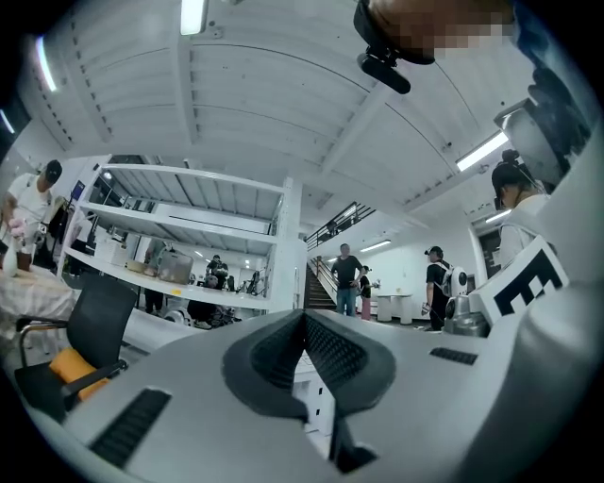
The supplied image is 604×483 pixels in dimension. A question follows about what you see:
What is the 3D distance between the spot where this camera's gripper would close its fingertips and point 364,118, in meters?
1.72

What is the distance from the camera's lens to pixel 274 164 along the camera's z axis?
1.77 m

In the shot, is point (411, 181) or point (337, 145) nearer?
point (337, 145)

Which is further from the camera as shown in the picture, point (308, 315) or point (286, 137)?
point (286, 137)

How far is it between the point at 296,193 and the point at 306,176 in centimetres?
45.1

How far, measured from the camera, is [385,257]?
4.05 m

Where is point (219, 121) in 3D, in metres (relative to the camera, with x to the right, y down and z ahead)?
(-1.014, -1.472, 1.286)

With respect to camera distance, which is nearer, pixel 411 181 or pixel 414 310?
pixel 411 181

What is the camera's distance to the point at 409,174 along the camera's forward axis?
1830mm

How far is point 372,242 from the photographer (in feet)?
14.28

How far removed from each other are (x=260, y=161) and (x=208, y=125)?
852 mm

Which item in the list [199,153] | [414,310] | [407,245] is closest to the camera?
[199,153]

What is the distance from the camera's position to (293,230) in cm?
146.6

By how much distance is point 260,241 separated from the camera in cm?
89.5

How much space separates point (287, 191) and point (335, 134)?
1.13m

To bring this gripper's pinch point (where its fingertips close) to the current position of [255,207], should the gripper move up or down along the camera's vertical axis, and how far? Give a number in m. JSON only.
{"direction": "up", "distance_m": 0.386}

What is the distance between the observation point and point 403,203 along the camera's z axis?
8.313ft

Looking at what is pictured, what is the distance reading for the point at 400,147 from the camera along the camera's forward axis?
145.1cm

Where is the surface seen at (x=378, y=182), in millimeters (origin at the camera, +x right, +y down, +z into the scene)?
(1278, -984, 2119)

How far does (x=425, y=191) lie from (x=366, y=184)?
1.20 m

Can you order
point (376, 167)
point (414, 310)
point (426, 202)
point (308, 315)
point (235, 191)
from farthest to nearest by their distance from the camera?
1. point (414, 310)
2. point (426, 202)
3. point (376, 167)
4. point (235, 191)
5. point (308, 315)

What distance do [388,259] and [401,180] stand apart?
2700 mm

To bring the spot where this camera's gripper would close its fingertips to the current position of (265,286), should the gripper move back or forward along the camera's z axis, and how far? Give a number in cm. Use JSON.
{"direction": "forward", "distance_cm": 120.2}

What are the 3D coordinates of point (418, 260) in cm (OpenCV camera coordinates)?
(301.4, 51.1, 308.8)

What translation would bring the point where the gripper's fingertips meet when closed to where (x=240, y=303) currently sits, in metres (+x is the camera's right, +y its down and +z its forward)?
(-0.361, 0.300, 0.624)

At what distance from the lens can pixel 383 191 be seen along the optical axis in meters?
2.29

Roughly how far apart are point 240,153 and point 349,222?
3891 millimetres
